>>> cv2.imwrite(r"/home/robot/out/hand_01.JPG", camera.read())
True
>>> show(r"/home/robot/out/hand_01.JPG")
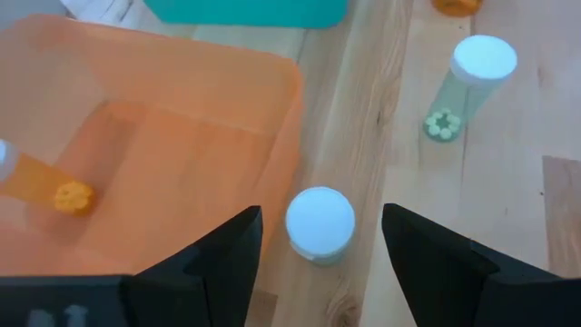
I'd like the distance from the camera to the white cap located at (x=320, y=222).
About 110 millimetres.
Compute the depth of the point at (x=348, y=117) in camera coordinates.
That's 201 millimetres.
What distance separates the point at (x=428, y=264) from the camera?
Its depth is about 74 millimetres.
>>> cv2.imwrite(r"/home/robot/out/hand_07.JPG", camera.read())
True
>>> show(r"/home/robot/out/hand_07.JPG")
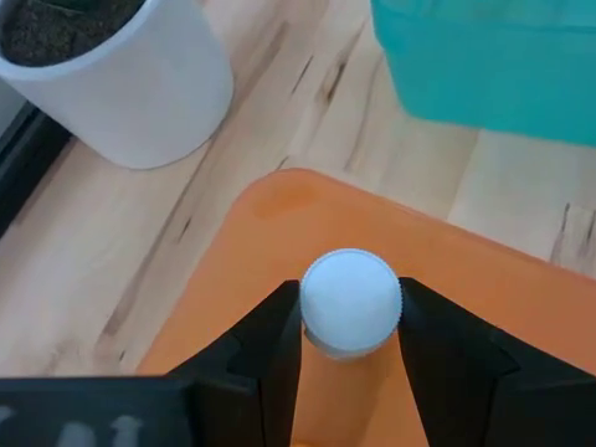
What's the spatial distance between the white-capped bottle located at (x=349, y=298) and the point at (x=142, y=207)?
159 millimetres or so.
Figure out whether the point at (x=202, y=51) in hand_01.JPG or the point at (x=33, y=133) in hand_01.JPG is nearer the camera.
The point at (x=202, y=51) in hand_01.JPG is closer.
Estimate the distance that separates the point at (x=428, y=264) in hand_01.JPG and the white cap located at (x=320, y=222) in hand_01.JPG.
About 43 millimetres, straight-line.
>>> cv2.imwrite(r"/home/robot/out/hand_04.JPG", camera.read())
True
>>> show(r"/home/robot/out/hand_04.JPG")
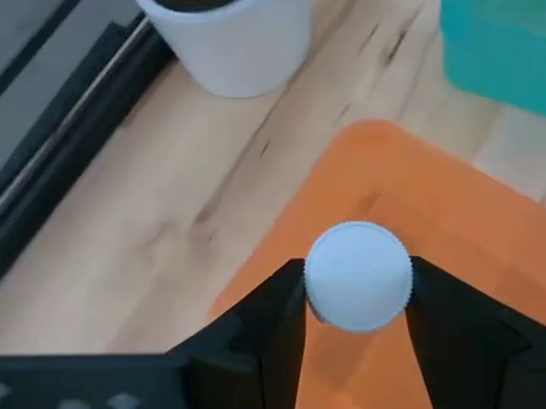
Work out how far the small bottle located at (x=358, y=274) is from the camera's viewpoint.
Maybe 91 millimetres.
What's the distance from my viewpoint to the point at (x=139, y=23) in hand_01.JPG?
Depth: 267 millimetres.
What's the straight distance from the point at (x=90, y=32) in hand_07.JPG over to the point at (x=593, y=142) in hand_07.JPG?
They're about 224 millimetres apart.
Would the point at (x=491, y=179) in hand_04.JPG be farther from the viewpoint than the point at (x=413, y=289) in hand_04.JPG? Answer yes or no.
yes
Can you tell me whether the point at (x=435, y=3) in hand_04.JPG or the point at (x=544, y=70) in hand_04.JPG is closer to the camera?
Looks like the point at (x=544, y=70) in hand_04.JPG.
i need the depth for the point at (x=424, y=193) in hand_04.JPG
It's 229 millimetres away.
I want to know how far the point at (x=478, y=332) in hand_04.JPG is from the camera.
Somewhere near 61 millimetres.
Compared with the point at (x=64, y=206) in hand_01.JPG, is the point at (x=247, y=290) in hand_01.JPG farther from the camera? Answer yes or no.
no
